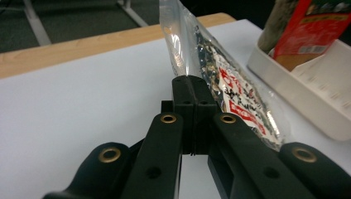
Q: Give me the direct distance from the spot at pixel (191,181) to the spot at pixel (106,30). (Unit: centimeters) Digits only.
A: 151.7
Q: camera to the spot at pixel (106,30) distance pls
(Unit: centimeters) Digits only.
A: 144.8
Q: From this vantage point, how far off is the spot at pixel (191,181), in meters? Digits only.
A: 0.205
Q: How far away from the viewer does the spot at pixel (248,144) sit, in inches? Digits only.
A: 2.4
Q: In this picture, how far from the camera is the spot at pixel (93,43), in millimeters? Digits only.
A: 336
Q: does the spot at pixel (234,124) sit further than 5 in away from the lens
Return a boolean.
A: False
